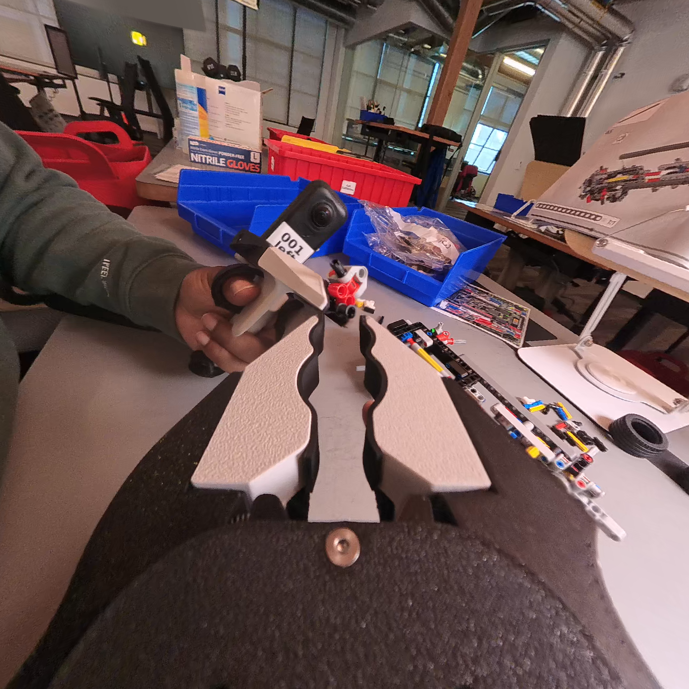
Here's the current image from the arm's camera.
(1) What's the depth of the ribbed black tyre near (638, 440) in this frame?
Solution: 11.7 inches
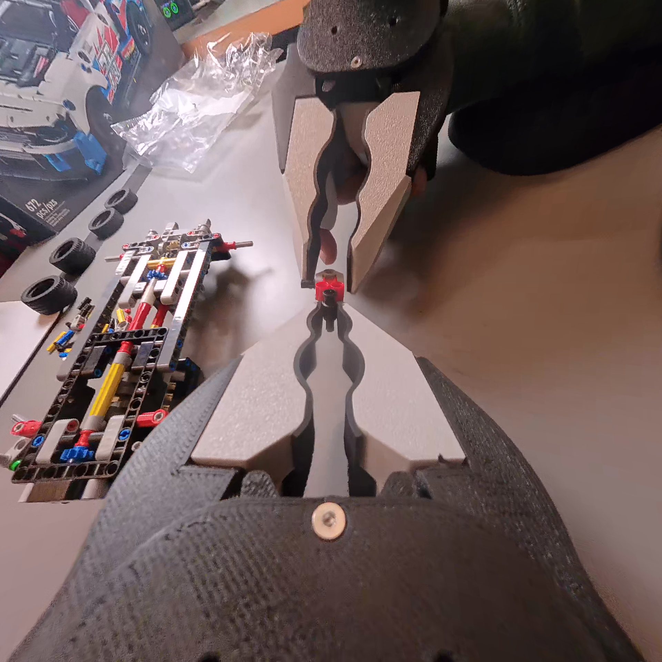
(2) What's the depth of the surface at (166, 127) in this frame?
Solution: 16.5 inches
